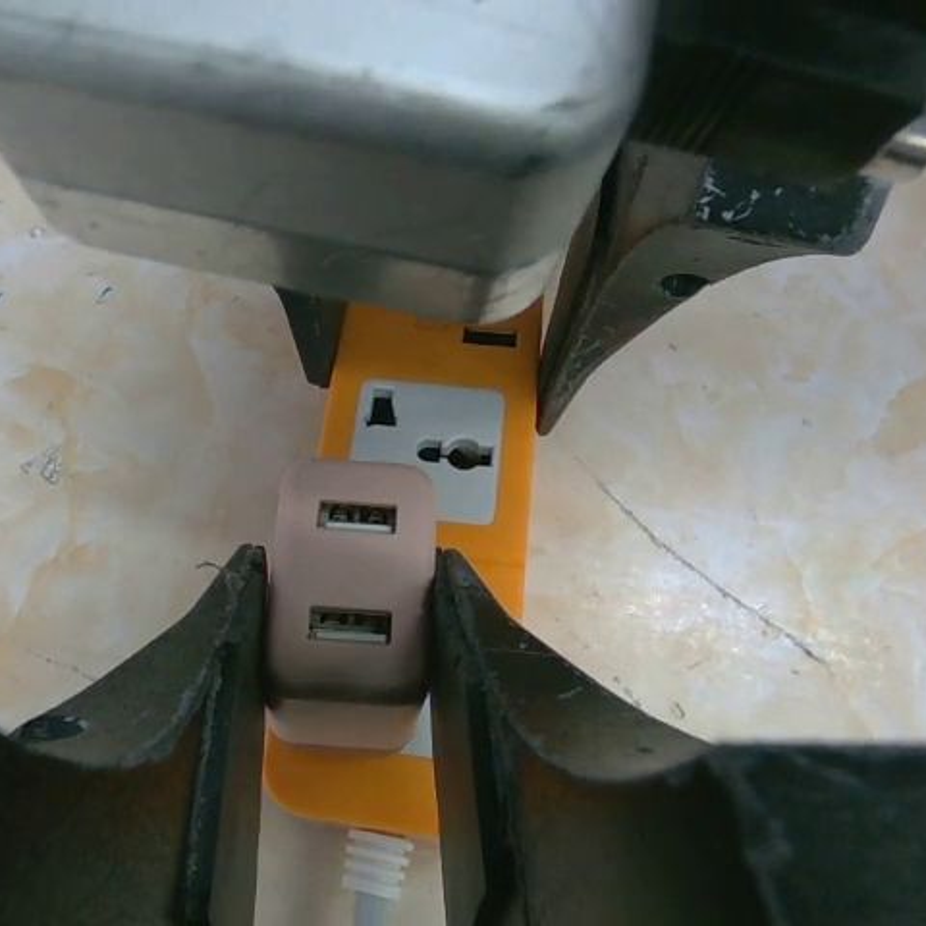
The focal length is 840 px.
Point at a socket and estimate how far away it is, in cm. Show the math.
Pixel: (427, 425)
Edge pixels: (352, 443), (500, 459)
Size in pixels = √((500 - 352)² + (459 - 443)²) = 149 px
Actual size ≈ 3.3 cm
Distance = focal length × actual size / size in pixels = 840 × 3.3 / 149 = 18.6 cm
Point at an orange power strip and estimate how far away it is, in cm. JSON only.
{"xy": [354, 789], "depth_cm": 15.5}
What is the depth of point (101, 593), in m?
0.21
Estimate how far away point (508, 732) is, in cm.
7.2
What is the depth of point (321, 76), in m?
0.04
